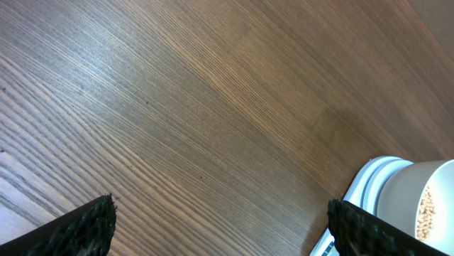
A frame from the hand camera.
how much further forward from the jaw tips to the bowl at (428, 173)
Around 5.9 inches forward.
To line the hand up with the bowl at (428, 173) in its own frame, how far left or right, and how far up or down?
It's 9.4 inches right and 3.7 inches down in the gripper's frame.
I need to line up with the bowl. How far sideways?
Something like 9.4 inches right.
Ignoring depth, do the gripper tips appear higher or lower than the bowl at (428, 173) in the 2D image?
The gripper tips are lower in the 2D image.
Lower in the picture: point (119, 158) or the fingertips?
In the picture, the fingertips appear lower than point (119, 158).
